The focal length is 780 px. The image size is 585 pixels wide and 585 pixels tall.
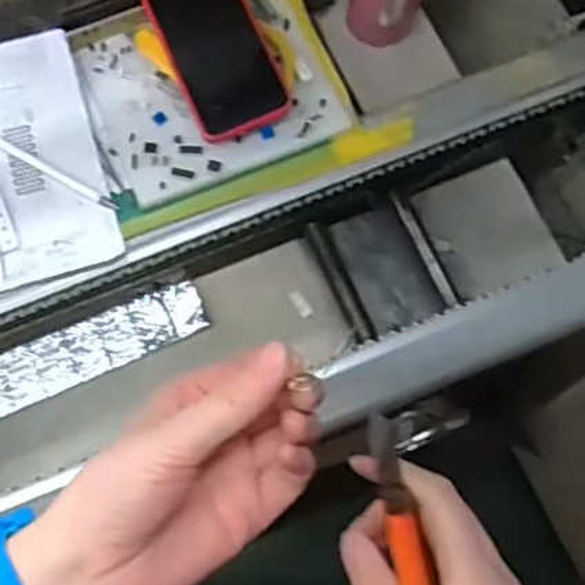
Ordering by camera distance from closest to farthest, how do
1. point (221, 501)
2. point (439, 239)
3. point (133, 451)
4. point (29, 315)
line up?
point (133, 451), point (221, 501), point (29, 315), point (439, 239)

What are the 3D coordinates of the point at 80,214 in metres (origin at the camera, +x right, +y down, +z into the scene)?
(-0.173, -0.063, 0.620)

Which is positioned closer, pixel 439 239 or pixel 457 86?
pixel 457 86

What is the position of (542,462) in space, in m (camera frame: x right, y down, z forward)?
(0.352, 0.247, 1.187)

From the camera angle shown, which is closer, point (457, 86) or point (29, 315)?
point (29, 315)

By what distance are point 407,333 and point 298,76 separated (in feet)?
0.751

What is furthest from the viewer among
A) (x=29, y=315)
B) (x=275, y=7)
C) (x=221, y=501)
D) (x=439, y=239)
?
(x=439, y=239)

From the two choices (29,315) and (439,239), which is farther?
(439,239)

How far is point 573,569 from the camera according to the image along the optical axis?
130.5 centimetres

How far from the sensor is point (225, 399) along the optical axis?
276mm

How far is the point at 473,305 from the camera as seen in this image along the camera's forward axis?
25.06 inches

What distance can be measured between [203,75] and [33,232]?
12.33 inches

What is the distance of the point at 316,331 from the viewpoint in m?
0.733

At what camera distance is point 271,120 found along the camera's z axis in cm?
64.6

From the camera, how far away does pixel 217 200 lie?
2.098ft

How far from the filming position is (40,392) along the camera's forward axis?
2.259ft

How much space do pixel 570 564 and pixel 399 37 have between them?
0.901m

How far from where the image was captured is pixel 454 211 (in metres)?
0.788

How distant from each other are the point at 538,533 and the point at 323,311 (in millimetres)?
771

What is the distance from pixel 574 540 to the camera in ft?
3.913

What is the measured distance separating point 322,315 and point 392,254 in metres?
0.095

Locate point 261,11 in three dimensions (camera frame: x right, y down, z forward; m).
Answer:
(-0.030, -0.241, 0.684)

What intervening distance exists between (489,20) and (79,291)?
57.5 centimetres
